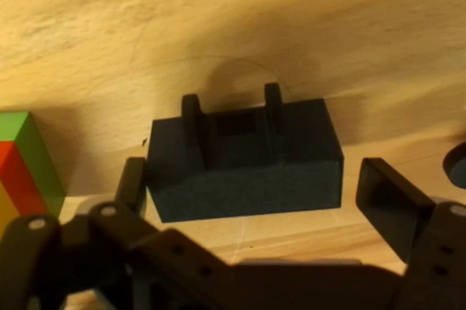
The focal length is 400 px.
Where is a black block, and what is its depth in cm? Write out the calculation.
Position in the image: (248, 161)
Edge pixels: (147, 159), (338, 142)
Size in pixels = √((338 − 147)² + (159 − 142)²) = 192 px
Physical size ≈ 7.2 cm
Depth = focal length × physical size / size in pixels = 400 × 7.2 / 192 = 15.0 cm
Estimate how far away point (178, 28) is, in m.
0.155
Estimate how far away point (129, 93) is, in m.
0.177
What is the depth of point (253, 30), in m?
0.154
